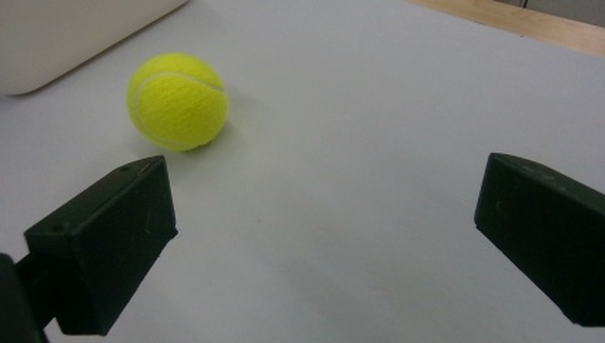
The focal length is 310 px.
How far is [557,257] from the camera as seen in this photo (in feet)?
0.224

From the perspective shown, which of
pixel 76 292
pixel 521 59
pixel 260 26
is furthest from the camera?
pixel 260 26

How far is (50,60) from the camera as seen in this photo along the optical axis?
283 millimetres

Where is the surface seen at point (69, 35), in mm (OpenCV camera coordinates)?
(-216, -126, 285)

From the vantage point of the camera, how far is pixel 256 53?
0.312 meters

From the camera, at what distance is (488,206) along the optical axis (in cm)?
8.6

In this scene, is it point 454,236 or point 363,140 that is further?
point 363,140

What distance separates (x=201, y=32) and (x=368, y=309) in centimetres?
32.2

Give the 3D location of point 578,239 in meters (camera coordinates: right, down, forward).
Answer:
(0.057, 0.014, 0.064)

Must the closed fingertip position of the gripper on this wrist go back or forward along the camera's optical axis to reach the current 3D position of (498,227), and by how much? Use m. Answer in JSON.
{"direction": "back", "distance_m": 0.029}

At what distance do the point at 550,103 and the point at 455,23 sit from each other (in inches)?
5.23

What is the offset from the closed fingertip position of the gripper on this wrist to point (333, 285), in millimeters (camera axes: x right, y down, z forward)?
(9, 58, 63)

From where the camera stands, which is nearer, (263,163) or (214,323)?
(214,323)

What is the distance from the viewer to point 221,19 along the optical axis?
35.6cm

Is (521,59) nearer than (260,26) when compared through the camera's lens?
Yes

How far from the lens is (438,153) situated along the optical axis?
0.226 meters

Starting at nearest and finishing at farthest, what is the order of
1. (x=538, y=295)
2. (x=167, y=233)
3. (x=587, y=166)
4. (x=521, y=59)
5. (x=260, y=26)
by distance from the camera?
(x=167, y=233) → (x=538, y=295) → (x=587, y=166) → (x=521, y=59) → (x=260, y=26)

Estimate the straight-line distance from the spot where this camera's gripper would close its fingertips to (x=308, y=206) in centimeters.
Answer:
9.6

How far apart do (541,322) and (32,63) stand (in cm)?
41.8

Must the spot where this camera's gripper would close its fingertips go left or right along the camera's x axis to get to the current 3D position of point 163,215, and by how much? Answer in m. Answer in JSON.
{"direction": "left", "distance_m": 0.047}

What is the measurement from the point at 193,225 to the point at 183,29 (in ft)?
0.820

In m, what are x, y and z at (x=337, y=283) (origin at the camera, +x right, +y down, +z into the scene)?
(0.020, 0.064, 0.176)

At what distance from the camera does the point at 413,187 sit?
0.210 metres

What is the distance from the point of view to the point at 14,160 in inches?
9.59

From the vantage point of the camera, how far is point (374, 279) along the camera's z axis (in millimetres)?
177

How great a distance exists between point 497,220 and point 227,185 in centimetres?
17.3

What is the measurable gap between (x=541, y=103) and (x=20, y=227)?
398 mm
